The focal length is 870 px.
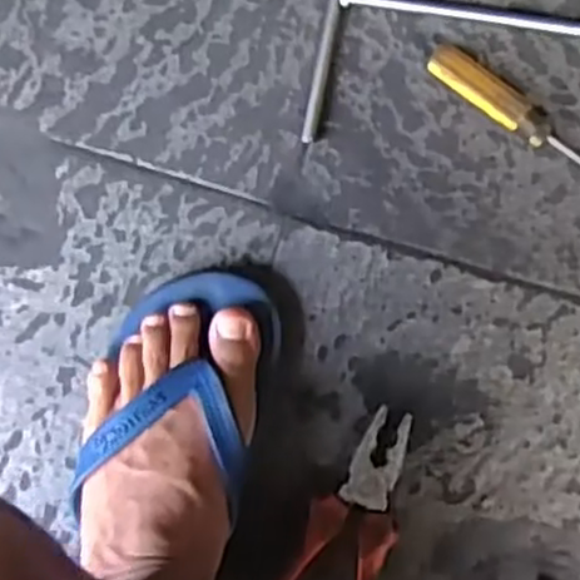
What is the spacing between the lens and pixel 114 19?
1.863 feet

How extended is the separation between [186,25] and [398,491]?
0.33m

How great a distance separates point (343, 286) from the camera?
552mm

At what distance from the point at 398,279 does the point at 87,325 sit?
0.663 feet

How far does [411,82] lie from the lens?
1.771ft

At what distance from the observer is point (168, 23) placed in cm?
56.2

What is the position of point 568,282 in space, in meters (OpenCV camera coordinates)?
(0.173, -0.005, 0.532)

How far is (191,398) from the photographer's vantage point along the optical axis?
525 mm

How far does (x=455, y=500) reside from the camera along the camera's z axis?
21.56 inches

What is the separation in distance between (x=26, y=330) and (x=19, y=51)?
182mm

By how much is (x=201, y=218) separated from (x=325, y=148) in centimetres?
9.2

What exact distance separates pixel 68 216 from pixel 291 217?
5.72 inches

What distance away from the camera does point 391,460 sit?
54.0 centimetres

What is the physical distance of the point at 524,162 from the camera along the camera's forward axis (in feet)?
1.75

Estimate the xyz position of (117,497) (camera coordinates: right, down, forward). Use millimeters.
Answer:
(-96, 115, 521)

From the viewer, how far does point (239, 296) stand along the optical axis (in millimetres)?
546

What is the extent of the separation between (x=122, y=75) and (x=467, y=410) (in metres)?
0.31

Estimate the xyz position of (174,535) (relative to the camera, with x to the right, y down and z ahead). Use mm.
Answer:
(-61, 131, 498)
